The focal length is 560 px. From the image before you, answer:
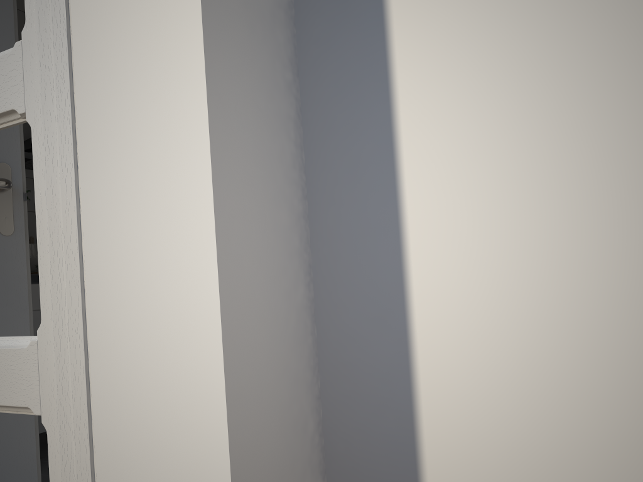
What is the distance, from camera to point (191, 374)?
0.60m

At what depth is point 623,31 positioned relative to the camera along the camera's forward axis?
23.4 inches

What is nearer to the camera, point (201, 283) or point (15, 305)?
point (201, 283)

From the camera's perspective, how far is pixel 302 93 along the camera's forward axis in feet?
2.54

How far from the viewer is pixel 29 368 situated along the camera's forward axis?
81 centimetres

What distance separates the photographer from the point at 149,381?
63cm

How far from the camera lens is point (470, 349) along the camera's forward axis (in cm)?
67

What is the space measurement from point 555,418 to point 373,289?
10.3 inches

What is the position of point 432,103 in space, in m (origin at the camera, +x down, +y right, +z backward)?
(-0.20, 0.14, -0.69)

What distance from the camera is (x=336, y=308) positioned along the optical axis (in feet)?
2.47

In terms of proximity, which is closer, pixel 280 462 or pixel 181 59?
pixel 181 59

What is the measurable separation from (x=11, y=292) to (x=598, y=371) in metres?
1.61

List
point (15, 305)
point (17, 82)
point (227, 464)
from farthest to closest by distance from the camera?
point (15, 305)
point (17, 82)
point (227, 464)

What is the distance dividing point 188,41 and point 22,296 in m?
1.35

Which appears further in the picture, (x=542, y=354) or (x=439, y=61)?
(x=439, y=61)

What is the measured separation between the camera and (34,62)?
80 centimetres

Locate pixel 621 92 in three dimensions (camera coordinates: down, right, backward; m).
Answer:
(-0.18, 0.32, -0.60)

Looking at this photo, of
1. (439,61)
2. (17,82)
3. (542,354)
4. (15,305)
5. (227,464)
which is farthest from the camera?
(15,305)

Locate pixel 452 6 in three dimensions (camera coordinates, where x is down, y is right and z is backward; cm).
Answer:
(-31, 16, -68)

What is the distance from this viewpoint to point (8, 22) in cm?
170

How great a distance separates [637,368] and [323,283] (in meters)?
0.38

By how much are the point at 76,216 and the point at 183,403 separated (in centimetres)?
27

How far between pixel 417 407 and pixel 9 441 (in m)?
1.42
